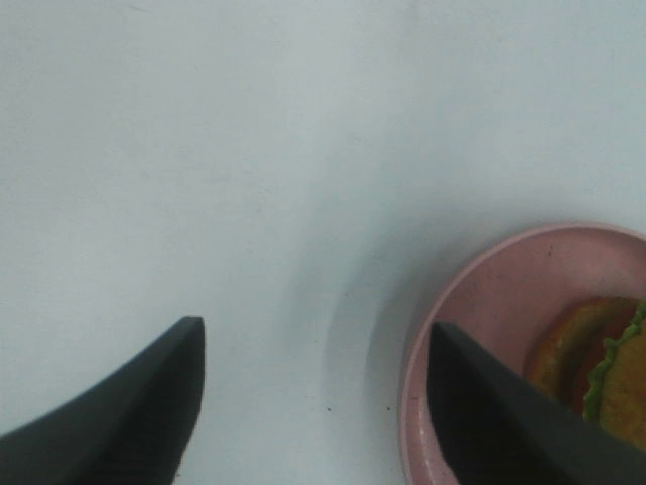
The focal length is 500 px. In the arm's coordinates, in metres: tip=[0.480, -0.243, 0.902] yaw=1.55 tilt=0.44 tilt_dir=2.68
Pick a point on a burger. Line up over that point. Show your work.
Burger: at (606, 368)
Spot straight below the gripper: (260, 293)
Gap right in the image ≈ 0.144 m
Gap up in the image ≈ -0.028 m
Image right, in the arm's axes = (cos(yaw), sin(yaw)) = (cos(1.55), sin(1.55)) = (0.021, 1.000)
Image up, in the arm's axes = (-sin(yaw), cos(yaw)) = (-1.000, 0.021)
Move = gap right · image right + gap up · image up = 0.144 · (0.021, 1.000) + (-0.028) · (-1.000, 0.021) = (0.031, 0.143) m
Goal = tip + move = (0.480, -0.243) + (0.031, 0.143) = (0.511, -0.100) m
Distance to move = √(0.031² + 0.143²) = 0.146 m
Lined up before the move (within 0.02 m)? 0.146 ≥ 0.02, so no
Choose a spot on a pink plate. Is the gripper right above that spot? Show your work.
Pink plate: at (485, 293)
Spot straight below the gripper: (260, 293)
Gap right in the image ≈ 0.109 m
Gap up in the image ≈ 0.001 m
Image right, in the arm's axes = (cos(yaw), sin(yaw)) = (cos(1.55), sin(1.55)) = (0.021, 1.000)
Image up, in the arm's axes = (-sin(yaw), cos(yaw)) = (-1.000, 0.021)
Move = gap right · image right + gap up · image up = 0.109 · (0.021, 1.000) + 0.001 · (-1.000, 0.021) = (0.001, 0.109) m
Goal = tip + move = (0.480, -0.243) + (0.001, 0.109) = (0.481, -0.134) m
Distance to move = √(0.001² + 0.109²) = 0.109 m
Lined up (within 0.02 m)? 0.109 ≥ 0.02, so no
